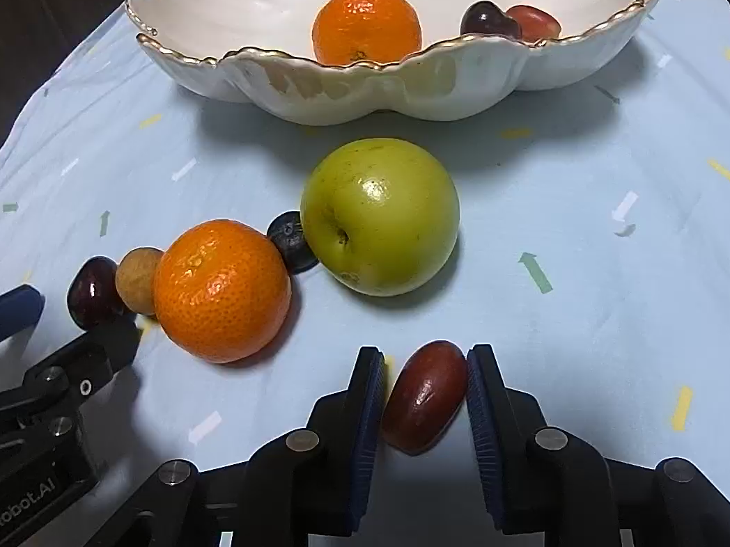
If the robot visits the red date located at (x=423, y=397) first and then the tan longan located at (x=138, y=280), which way does it travel between them, right or left? -> Left
If the robot finishes with the tan longan located at (x=138, y=280) and moves on to the green apple located at (x=381, y=216), is its sideways motion in the image to the right or left? -> Right
In a horizontally mirrored copy of this shot, the dark cherry located at (x=92, y=291) sits on which side of the red date located at (x=423, y=397), left or right? -> Right
Reading the picture like a line of English text, which of the dark cherry located at (x=92, y=291) or the green apple located at (x=381, y=216) would you reach last? -> The green apple
